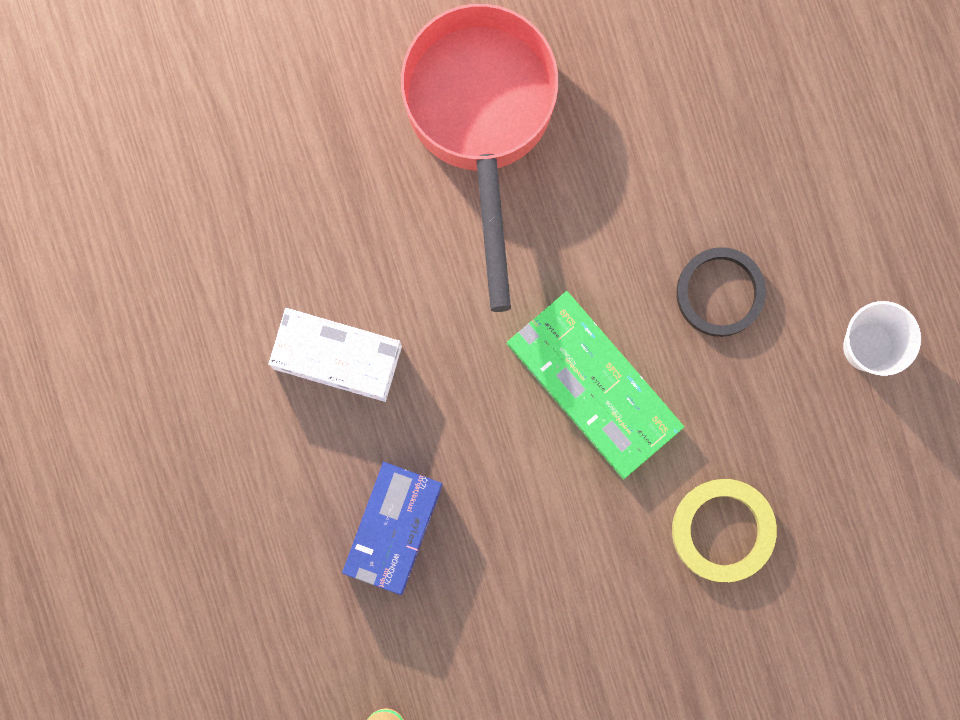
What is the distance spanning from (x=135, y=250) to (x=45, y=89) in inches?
8.19

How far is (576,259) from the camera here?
9.040 feet

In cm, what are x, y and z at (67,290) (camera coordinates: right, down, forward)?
(-45.8, -7.7, 275.3)

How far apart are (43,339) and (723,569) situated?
2.596ft

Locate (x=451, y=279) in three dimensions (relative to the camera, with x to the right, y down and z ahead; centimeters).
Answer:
(-3.2, -8.9, 275.4)

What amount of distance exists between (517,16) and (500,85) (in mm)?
109

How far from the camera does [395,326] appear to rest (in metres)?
2.75

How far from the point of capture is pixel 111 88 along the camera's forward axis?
2.77m

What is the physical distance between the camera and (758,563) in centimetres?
270.5

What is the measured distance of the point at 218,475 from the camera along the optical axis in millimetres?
2736

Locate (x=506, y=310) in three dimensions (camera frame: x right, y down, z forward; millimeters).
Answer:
(28, -53, 2642)

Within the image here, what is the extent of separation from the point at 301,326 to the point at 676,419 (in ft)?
1.38

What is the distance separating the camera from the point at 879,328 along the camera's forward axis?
2.75 metres

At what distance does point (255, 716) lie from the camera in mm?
2715

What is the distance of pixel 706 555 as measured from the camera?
272.9cm

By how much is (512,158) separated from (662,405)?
1.040 feet

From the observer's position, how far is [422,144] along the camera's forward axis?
2.77 m

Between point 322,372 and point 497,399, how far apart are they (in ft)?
0.67
